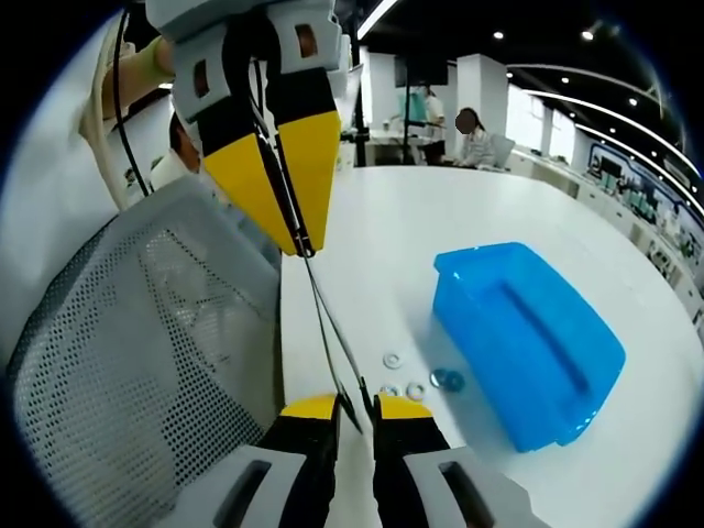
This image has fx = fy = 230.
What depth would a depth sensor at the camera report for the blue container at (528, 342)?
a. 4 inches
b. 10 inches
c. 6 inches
c
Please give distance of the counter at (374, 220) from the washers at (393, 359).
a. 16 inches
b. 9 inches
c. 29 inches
b
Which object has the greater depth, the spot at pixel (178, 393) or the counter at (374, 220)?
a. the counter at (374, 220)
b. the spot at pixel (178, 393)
a
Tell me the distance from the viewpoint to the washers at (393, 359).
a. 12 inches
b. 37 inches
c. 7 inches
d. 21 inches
c
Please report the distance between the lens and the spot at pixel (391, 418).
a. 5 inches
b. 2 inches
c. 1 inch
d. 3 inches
d
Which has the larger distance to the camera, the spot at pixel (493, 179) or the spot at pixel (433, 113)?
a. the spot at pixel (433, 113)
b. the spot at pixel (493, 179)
a
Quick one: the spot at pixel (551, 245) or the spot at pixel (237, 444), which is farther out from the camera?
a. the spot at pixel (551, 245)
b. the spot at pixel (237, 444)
a
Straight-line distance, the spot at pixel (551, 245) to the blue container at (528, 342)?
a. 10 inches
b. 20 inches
a
